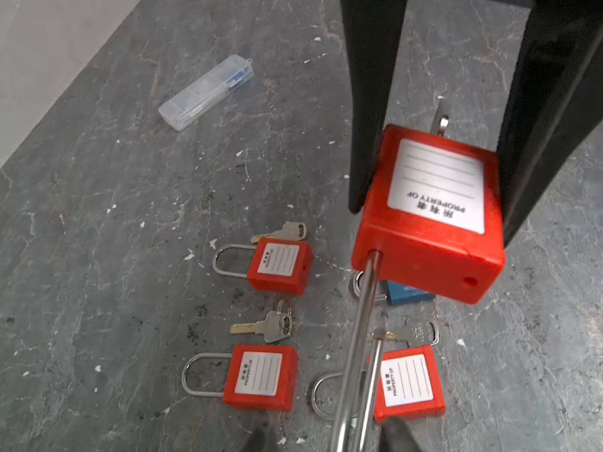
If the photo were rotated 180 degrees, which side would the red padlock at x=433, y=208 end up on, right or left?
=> left
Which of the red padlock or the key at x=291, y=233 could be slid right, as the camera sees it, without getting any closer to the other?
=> the red padlock
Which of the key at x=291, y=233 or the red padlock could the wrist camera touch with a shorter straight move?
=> the red padlock
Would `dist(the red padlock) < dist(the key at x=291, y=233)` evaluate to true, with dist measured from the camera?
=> yes
